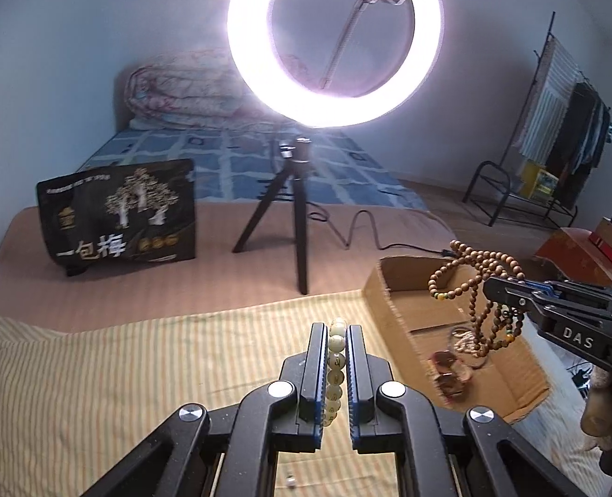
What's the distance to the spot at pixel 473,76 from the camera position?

57.4 in

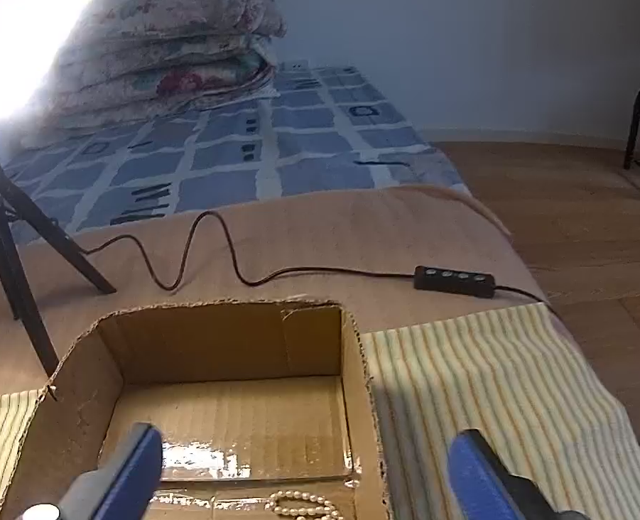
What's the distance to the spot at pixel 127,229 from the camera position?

19.1 in

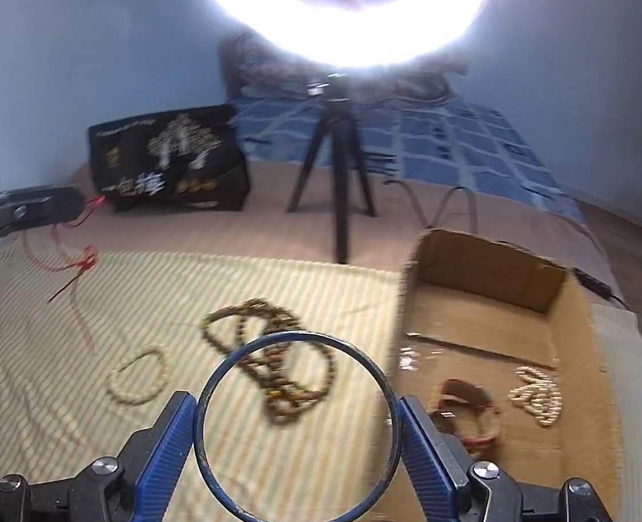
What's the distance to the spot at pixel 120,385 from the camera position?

9.5 in

